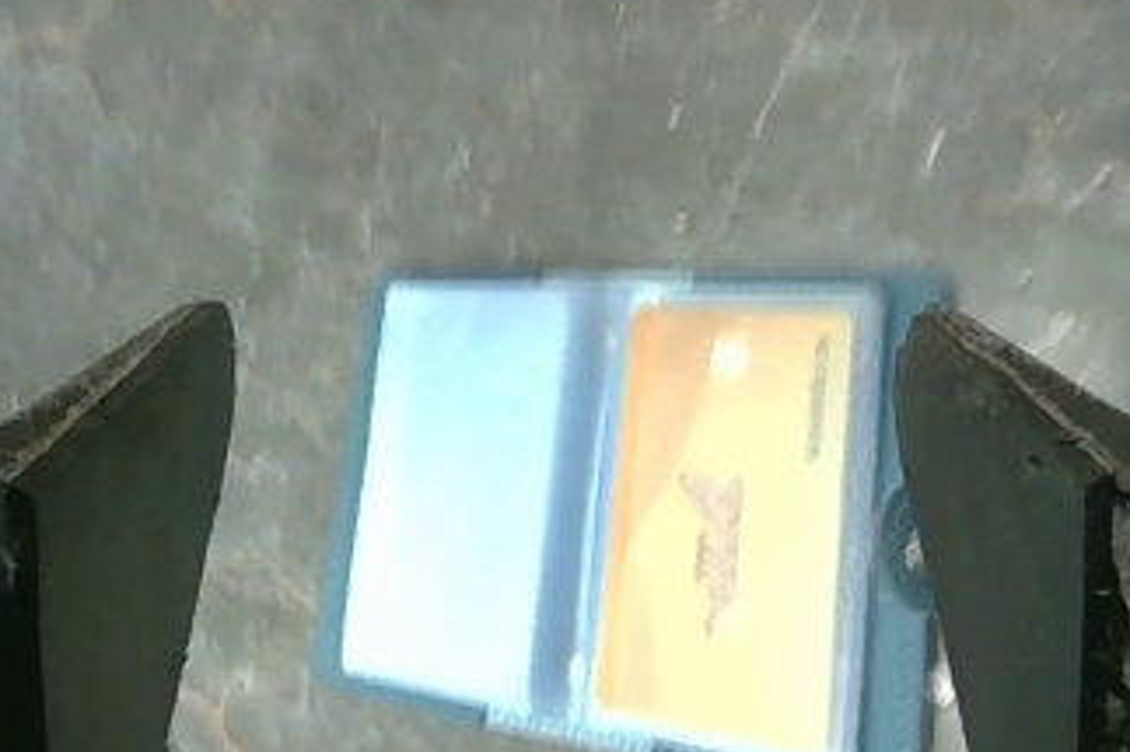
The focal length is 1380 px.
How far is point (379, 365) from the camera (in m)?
0.350
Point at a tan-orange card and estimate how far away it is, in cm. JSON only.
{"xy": [718, 606], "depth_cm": 27.9}
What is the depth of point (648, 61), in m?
0.334
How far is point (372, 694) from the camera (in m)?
0.336
